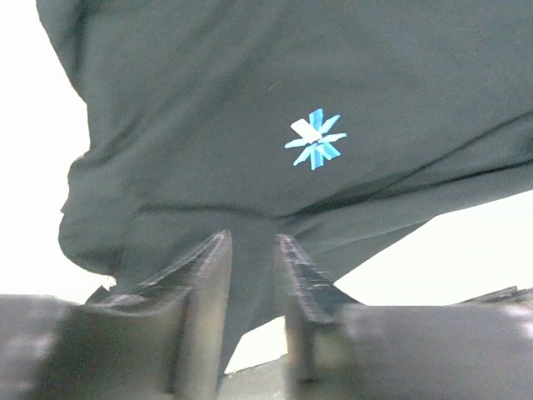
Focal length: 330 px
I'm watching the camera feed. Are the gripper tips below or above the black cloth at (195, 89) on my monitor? below
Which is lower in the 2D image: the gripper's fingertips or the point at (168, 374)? the point at (168, 374)
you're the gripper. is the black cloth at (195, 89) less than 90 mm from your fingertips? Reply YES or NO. NO
